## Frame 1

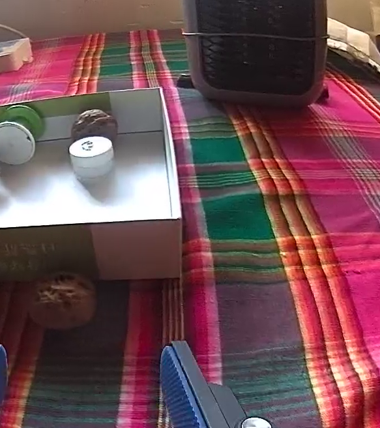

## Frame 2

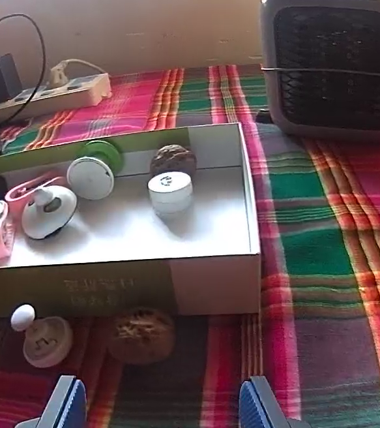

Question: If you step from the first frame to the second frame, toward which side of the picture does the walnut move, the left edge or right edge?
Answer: right edge

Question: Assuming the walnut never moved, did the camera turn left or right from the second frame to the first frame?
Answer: right

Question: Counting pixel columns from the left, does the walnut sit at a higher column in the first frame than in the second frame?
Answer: no

